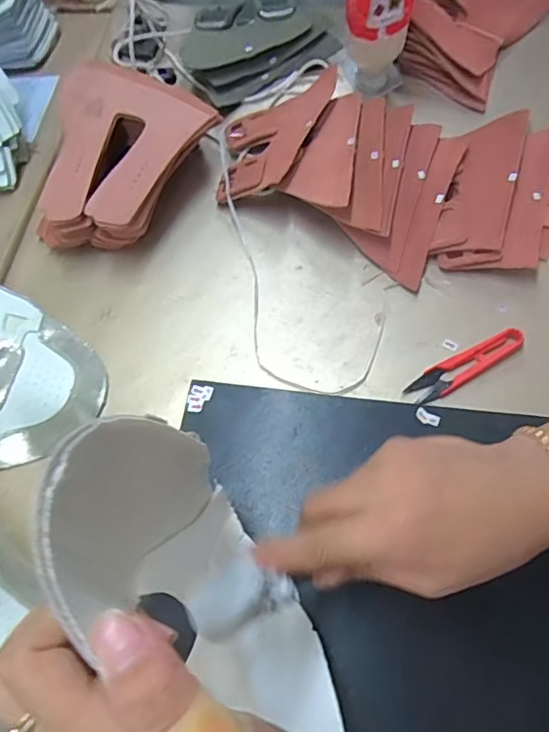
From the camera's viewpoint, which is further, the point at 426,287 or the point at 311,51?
the point at 311,51

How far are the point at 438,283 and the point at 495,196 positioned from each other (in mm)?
98

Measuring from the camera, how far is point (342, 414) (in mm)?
390

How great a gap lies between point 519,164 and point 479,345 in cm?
18.0

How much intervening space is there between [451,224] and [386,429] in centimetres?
19.7

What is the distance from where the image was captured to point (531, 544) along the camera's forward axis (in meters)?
0.251

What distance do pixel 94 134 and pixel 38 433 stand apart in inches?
10.37

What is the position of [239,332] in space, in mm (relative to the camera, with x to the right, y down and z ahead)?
(-30, -29, 452)

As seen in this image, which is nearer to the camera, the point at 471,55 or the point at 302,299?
the point at 302,299

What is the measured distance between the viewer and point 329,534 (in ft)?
0.834

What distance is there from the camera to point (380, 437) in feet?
1.245

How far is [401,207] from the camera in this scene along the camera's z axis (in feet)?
1.525

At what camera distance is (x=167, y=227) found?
511 millimetres

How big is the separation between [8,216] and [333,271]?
0.328 meters

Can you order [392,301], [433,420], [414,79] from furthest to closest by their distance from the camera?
[414,79] > [392,301] > [433,420]

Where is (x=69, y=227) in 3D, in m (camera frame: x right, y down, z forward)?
(-0.179, -0.121, 0.464)

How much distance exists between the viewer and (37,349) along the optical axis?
44.3 cm

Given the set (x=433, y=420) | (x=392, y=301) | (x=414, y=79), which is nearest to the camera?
(x=433, y=420)

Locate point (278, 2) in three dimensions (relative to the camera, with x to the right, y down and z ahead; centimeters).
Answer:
(0.4, -38.8, 56.9)

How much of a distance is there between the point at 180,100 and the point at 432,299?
0.964 feet

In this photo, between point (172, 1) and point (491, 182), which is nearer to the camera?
point (491, 182)

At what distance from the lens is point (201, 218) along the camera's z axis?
0.512m

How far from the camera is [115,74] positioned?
1.660 ft
